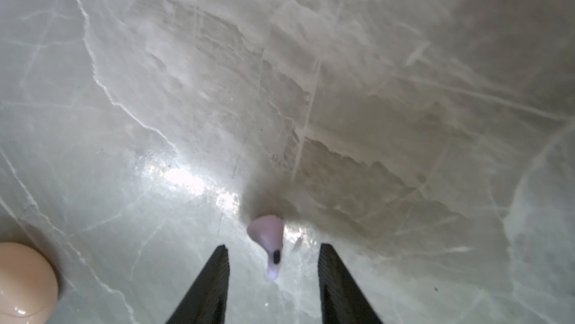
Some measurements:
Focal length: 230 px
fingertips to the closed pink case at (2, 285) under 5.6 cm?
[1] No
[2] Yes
[1]
